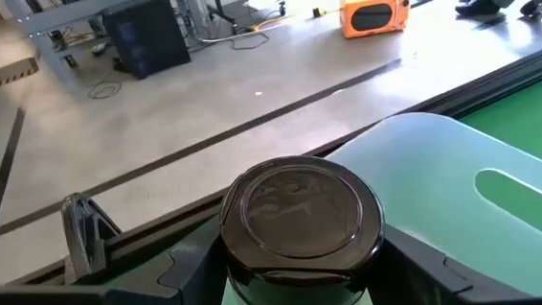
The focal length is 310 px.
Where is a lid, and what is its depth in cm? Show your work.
Position in the image: (302, 214)
Edge pixels: (221, 222), (381, 215)
Size in the image = √((381 − 221)² + (222 − 215)²) = 160 px
Real size ≈ 4.4 cm
Depth = focal length × real size / size in the image = 310 × 4.4 / 160 = 8.5 cm
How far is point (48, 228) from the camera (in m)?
1.377
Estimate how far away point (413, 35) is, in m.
2.100
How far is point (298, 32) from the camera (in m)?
2.438
